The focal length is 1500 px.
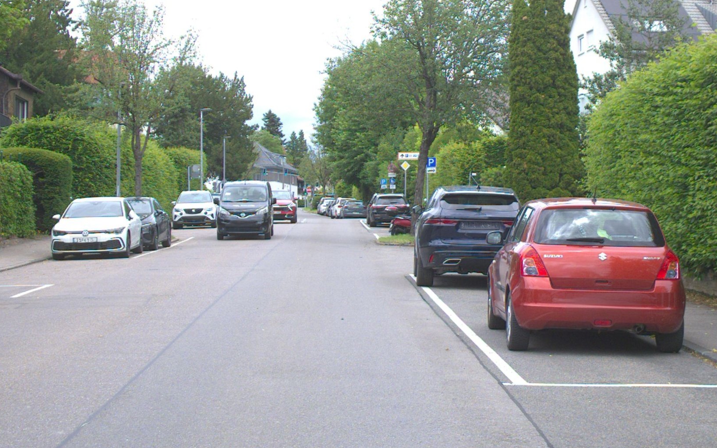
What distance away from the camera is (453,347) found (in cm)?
1484

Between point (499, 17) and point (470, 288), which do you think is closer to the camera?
point (470, 288)

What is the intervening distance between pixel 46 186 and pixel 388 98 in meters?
11.0

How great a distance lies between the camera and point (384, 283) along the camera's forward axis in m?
25.1

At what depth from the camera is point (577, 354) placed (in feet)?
47.3

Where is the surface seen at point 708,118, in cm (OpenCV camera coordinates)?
(447, -134, 1913)

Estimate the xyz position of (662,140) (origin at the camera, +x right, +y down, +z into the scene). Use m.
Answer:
(4.36, -1.19, 21.43)

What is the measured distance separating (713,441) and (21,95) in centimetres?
6438

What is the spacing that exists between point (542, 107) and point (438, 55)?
5790 millimetres

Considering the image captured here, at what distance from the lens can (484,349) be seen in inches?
583

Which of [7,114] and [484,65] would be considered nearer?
[484,65]

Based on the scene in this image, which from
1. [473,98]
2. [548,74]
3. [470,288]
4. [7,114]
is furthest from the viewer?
[7,114]

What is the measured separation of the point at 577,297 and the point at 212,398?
4304 mm

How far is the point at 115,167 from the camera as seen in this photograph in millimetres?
58501

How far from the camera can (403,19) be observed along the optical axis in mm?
48308

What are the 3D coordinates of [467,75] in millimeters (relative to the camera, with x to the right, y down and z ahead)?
(3490, -4725, 47964)

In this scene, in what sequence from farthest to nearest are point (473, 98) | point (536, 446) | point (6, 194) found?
point (473, 98)
point (6, 194)
point (536, 446)

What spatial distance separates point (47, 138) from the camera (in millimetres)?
57088

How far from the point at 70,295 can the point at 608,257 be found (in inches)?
389

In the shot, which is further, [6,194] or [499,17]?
[499,17]

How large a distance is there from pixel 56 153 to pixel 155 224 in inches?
414

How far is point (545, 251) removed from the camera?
14.3 m

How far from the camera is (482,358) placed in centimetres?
1388
